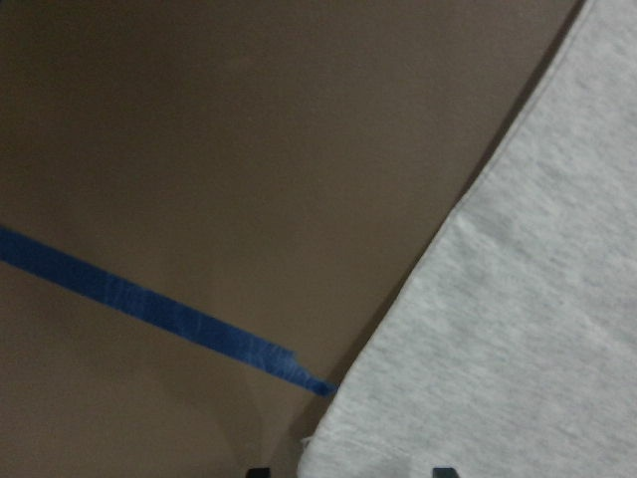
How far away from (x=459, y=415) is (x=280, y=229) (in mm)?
91

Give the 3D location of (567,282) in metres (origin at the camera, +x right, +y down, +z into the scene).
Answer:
(0.084, 0.014, 0.156)

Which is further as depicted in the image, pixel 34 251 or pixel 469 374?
pixel 469 374

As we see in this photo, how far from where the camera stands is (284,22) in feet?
0.433

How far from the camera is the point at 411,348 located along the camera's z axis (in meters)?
0.155

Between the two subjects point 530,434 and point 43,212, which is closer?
point 43,212

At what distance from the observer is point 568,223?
0.152 meters

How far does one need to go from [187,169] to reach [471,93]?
0.089 meters

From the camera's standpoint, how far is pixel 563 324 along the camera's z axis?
0.521ft

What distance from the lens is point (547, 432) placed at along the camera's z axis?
16.7 centimetres

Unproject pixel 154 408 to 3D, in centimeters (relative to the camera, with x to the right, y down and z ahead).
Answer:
(-5.4, 5.5, 15.2)

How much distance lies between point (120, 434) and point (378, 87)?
13.8 cm

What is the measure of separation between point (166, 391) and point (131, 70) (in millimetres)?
99

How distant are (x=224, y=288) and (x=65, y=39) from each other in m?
0.083

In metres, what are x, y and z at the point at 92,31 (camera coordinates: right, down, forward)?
(-0.063, -0.058, 0.128)

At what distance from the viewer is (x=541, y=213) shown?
0.150m

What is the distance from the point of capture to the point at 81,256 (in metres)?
0.139

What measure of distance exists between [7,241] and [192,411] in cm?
7.7

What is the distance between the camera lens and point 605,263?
15.6 cm

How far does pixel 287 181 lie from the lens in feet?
0.462
